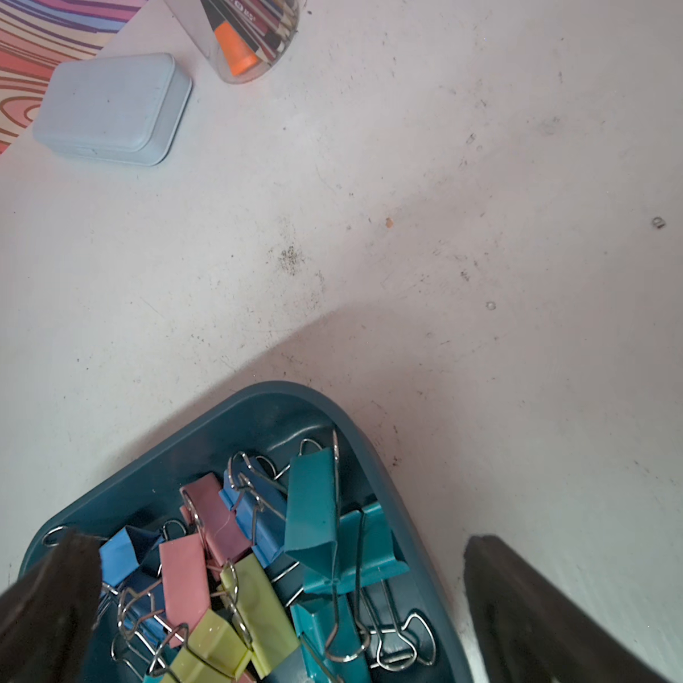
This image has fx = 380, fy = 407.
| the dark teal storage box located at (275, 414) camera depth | 21.4 cm |
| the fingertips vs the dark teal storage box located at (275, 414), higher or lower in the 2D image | lower |
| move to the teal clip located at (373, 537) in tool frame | right by 4.1 cm, then down by 8.2 cm, then forward by 7.0 cm |
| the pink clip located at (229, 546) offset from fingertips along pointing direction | 9.1 cm |
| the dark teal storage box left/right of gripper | left |
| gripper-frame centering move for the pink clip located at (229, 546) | left by 3.8 cm, then down by 11.7 cm |
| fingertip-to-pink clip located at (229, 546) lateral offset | left by 3.8 cm |
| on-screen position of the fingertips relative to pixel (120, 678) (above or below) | above |
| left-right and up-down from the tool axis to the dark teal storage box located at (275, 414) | left by 1.0 cm, then down by 4.2 cm |
